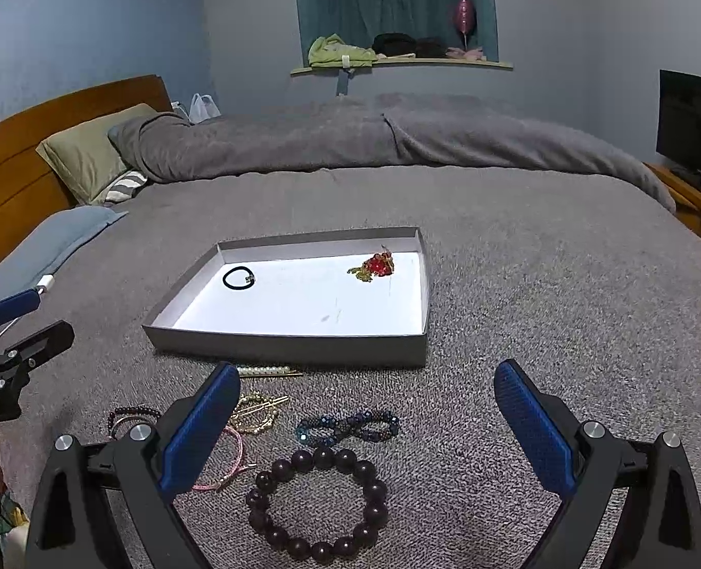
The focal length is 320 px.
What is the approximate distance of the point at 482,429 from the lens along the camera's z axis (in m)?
0.191

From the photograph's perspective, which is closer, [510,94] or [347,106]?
[347,106]

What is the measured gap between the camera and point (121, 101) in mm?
1116

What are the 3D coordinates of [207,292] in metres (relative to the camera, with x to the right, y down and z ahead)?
(-0.192, 0.012, 0.394)

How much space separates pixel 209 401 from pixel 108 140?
142.1cm

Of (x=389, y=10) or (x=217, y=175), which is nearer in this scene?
(x=217, y=175)

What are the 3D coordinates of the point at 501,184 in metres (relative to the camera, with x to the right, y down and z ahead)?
(0.309, -0.206, 0.578)

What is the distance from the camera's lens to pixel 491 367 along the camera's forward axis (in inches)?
9.23

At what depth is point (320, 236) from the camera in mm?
411

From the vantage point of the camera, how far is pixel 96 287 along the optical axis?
0.453 m

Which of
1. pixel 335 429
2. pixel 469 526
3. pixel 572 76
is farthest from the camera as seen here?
pixel 572 76

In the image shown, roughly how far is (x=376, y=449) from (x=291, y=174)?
0.739 metres

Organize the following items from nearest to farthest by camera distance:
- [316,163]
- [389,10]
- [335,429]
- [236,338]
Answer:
1. [335,429]
2. [236,338]
3. [316,163]
4. [389,10]

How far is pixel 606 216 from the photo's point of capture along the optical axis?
0.425 m

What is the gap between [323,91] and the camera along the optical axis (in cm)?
202.4

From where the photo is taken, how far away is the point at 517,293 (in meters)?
0.304

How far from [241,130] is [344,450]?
113.9cm

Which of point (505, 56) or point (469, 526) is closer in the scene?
point (469, 526)

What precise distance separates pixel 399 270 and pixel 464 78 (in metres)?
2.173

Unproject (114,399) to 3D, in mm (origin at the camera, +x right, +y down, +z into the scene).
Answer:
(-245, 119, 244)

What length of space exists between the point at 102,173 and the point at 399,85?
1.950 meters

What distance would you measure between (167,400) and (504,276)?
37.6 cm

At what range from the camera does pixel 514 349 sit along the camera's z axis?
24.5 centimetres
